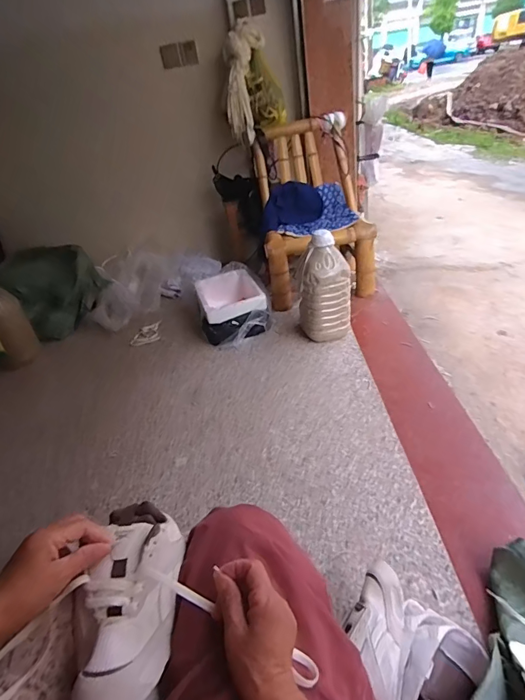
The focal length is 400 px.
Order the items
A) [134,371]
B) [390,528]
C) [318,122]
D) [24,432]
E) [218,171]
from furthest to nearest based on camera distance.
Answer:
1. [218,171]
2. [318,122]
3. [134,371]
4. [24,432]
5. [390,528]

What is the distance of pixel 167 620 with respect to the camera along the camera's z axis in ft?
1.416

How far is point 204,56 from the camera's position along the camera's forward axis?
5.779 feet

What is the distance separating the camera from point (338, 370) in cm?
138.6

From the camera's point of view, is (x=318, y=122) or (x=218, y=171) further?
(x=218, y=171)

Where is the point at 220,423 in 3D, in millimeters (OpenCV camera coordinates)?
(-130, 230, 1258)

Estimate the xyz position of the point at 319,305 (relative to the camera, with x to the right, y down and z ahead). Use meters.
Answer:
(0.204, -0.160, 1.452)

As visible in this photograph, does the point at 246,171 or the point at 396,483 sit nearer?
the point at 396,483

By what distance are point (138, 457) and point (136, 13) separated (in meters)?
1.708

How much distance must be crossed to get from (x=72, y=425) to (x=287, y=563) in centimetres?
106.2

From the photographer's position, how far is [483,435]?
42.37 inches

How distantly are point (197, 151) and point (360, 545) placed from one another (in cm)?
197.4

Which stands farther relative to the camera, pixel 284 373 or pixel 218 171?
pixel 218 171

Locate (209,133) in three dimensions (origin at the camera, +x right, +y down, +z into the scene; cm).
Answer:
(-26.5, -108.5, 202.9)

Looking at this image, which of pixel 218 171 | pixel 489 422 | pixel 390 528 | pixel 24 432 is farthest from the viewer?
pixel 218 171

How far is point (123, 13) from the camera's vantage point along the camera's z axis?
5.243 ft

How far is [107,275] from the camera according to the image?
183.0 cm

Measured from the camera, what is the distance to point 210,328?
158.6 centimetres

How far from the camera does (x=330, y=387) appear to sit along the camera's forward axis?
52.13 inches

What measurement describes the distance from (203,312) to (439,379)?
2.866ft

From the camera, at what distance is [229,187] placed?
6.490 feet

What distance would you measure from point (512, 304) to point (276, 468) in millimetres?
1284

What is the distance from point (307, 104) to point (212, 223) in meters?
0.812
